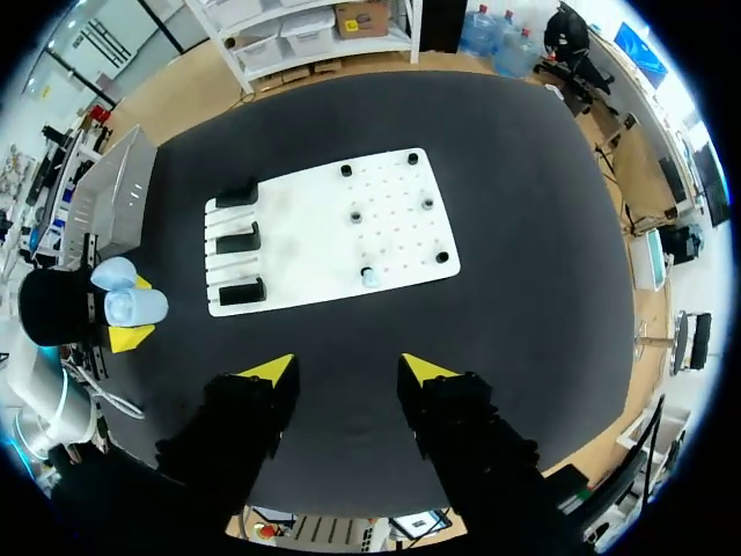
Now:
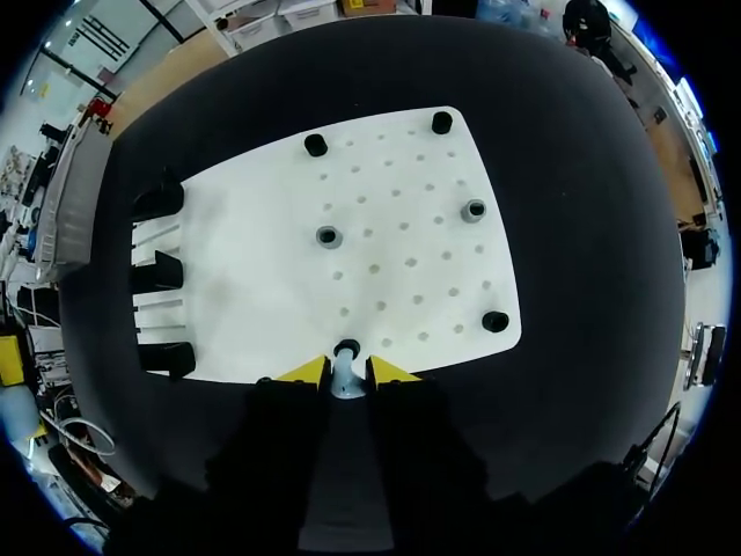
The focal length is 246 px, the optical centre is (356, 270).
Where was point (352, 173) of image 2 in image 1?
[366, 186]
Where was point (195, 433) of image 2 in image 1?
[250, 359]
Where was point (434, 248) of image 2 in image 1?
[408, 223]
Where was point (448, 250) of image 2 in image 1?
[415, 224]
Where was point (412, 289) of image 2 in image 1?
[398, 242]
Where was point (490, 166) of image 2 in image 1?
[440, 180]
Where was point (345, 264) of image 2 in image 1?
[364, 231]
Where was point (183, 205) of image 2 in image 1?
[258, 199]
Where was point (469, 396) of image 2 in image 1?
[434, 303]
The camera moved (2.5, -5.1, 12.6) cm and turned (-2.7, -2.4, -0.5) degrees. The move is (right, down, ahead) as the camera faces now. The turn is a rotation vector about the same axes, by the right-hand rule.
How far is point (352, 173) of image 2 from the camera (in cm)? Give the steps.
In image 1: (366, 186)
Lens distortion: small
With the camera's turn undone = (366, 186) rotated by (2.7, 2.4, 0.5) degrees = (377, 173)
Disparity in x = 377 − 352 = 25 px
Pixels from centre = 377 − 356 = 21 px
Depth = (focal length × move right − pixels from centre × move ahead) ÷ disparity = (246 × 2.5 − 21 × 12.6) ÷ 25 = (615 − 264.6) ÷ 25 = 350.4 ÷ 25 = 14.0 cm
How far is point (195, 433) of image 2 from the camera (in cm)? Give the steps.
In image 1: (250, 359)
Lens distortion: too large to triangulate
Depth by eye ≈ 14.4 cm
